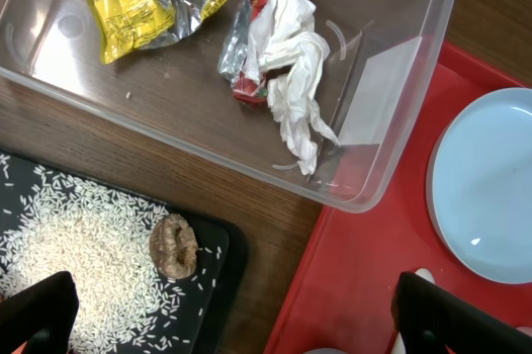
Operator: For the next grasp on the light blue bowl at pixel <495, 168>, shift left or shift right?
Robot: right
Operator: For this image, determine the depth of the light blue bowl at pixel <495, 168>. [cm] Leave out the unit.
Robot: 32.5
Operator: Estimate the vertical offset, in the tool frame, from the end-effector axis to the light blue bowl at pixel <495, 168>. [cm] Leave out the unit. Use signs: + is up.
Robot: -6.6
